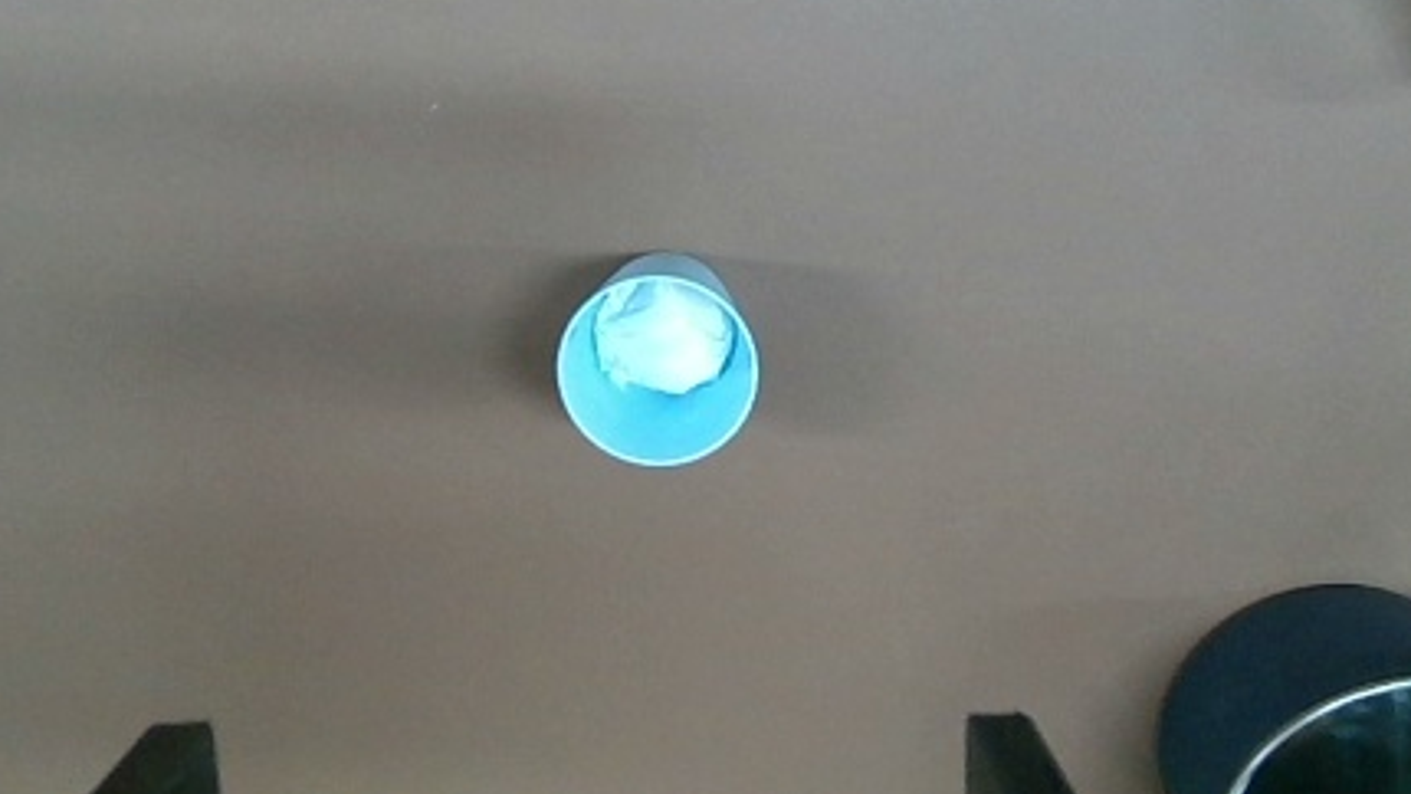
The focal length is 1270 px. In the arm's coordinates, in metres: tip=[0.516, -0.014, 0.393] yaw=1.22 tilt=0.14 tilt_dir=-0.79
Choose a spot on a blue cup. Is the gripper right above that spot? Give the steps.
Blue cup: pixel (648, 428)
Going straight down, the gripper lands at: (699, 191)
Error right in the image ≈ -0.020 m
Error up in the image ≈ -0.089 m
Image right, in the arm's axes = (cos(yaw), sin(yaw)) = (cos(1.22), sin(1.22)) = (0.344, 0.939)
Image up, in the arm's axes = (-sin(yaw), cos(yaw)) = (-0.939, 0.344)
Move = error right · image right + error up · image up = -0.020 · (0.344, 0.939) + (-0.089) · (-0.939, 0.344) = (0.077, -0.049) m
New position = tip + move = (0.516, -0.014) + (0.077, -0.049) = (0.593, -0.063) m
Distance to move = √(0.077² + (-0.049)²) = 0.091 m
Lined up (within 0.02 m)? 0.091 ≥ 0.02, so no
